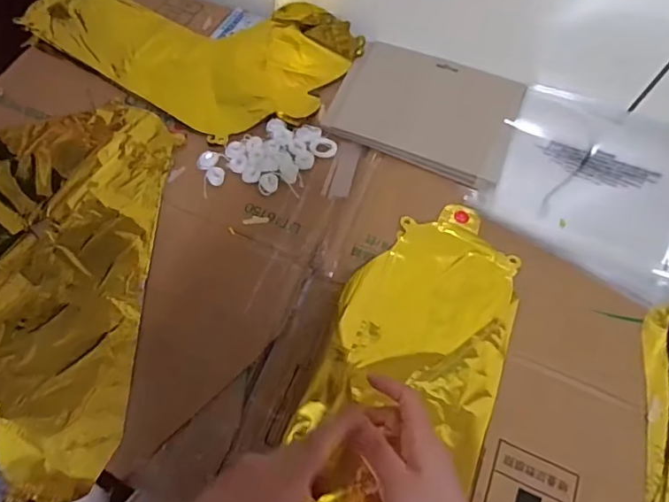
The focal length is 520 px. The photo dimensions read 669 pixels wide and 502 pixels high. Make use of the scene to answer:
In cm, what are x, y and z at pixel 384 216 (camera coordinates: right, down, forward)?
(4.9, -3.7, 56.6)

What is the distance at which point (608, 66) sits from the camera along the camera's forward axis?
652mm

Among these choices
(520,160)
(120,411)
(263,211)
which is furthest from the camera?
(520,160)

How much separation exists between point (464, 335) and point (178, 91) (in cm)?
42.8

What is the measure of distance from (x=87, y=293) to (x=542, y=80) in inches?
23.71

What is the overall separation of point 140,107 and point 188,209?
0.541 feet

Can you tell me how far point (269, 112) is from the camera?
60.2 cm

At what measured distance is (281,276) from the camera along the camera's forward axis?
1.704 ft

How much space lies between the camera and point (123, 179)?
1.781ft

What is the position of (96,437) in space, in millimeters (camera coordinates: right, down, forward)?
(-208, 162, 431)

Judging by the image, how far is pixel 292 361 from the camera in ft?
1.585

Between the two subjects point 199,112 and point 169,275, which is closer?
point 169,275

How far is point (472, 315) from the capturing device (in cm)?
52.3

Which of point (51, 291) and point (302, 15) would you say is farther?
point (302, 15)

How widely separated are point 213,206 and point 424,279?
22.9 centimetres

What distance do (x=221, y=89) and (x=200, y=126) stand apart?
2.48 inches

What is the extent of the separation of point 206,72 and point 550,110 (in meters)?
0.443

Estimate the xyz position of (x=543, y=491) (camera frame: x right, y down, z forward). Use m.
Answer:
(0.166, 0.196, 0.464)

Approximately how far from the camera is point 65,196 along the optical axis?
1.702 feet

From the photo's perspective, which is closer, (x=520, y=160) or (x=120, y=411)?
(x=120, y=411)

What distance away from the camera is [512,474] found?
0.467 metres

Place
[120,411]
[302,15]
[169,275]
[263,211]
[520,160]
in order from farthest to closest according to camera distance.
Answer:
[302,15]
[520,160]
[263,211]
[169,275]
[120,411]

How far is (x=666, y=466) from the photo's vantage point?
1.588 ft
